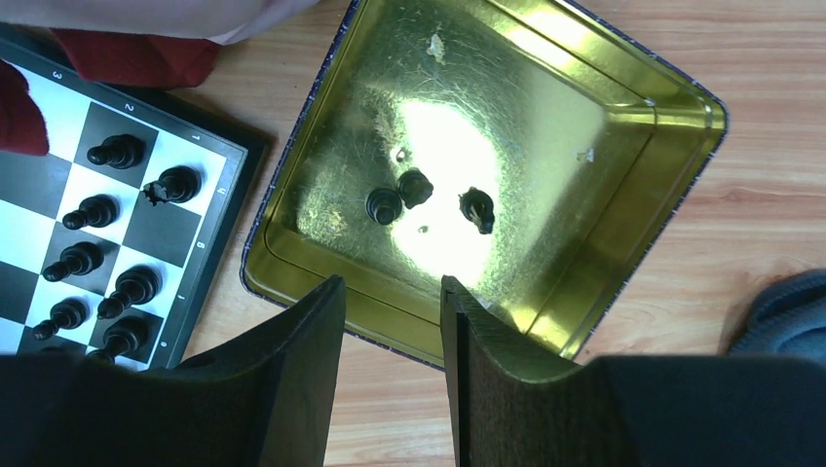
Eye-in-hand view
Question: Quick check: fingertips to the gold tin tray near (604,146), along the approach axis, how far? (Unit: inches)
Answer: 4.1 inches.

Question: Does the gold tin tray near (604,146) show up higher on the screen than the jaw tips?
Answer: Yes.

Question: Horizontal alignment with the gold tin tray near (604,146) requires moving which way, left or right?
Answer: Right.

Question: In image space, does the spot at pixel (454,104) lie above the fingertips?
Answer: Yes.

